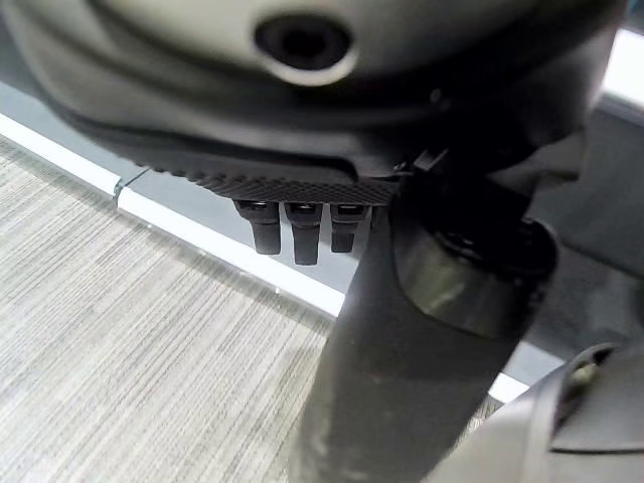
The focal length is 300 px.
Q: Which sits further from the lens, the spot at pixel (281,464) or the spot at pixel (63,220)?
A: Ranking the spot at pixel (63,220) and the spot at pixel (281,464) by depth, the farther comes out as the spot at pixel (63,220).
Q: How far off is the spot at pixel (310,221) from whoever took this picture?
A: From the lens, the spot at pixel (310,221) is about 137 millimetres away.
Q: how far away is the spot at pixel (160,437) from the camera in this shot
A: From the lens, the spot at pixel (160,437) is about 423 millimetres away.
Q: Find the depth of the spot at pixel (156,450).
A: The depth at the spot at pixel (156,450) is 414 millimetres.
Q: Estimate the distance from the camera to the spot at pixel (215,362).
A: The camera is separated from the spot at pixel (215,362) by 484 millimetres.
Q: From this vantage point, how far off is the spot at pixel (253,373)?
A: The range from the camera to the spot at pixel (253,373) is 482 millimetres.
